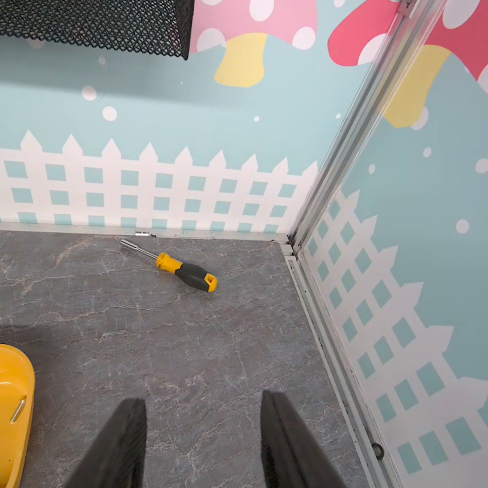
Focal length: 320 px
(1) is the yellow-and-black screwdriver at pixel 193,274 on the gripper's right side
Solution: no
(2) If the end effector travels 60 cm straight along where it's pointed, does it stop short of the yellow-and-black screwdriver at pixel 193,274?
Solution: no
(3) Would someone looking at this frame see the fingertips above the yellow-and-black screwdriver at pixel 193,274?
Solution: no
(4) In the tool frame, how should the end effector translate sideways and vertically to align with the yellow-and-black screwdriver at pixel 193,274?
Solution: left 2.2 cm; down 19.6 cm
